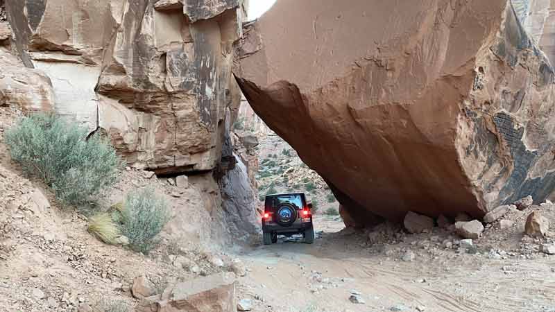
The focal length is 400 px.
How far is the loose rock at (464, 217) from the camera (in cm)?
837.5
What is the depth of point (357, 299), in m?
5.371
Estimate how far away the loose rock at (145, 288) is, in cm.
433.6
